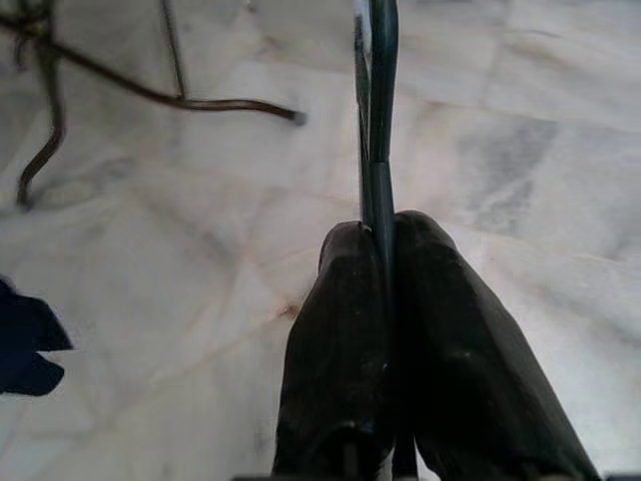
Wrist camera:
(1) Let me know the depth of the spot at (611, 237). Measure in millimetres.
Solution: Estimated at 665 mm.
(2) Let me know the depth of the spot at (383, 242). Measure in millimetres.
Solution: Estimated at 78 mm.
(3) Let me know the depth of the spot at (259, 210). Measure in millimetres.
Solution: Estimated at 786 mm.
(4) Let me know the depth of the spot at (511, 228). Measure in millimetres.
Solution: Estimated at 693 mm.
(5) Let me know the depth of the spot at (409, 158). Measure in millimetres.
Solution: Estimated at 776 mm.
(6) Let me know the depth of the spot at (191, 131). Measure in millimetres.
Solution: Estimated at 863 mm.
